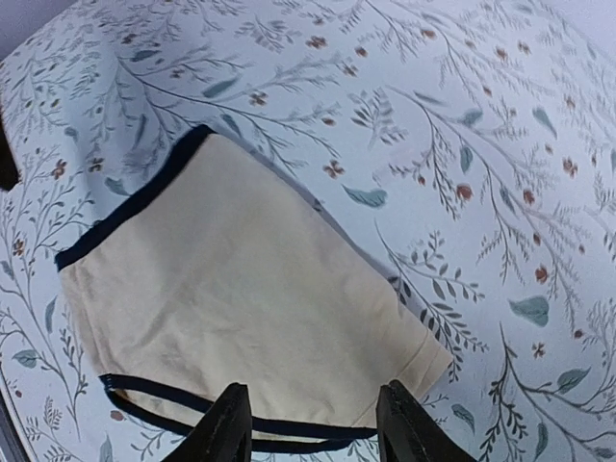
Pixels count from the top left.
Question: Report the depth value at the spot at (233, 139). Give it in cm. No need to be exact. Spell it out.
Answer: twenty-two centimetres

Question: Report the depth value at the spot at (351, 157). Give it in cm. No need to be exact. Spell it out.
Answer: twenty-one centimetres

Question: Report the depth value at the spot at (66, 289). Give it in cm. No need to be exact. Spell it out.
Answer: nineteen centimetres

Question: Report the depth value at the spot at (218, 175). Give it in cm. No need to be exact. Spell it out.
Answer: twenty-one centimetres

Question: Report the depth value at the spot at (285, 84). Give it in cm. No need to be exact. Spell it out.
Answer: twenty-three centimetres

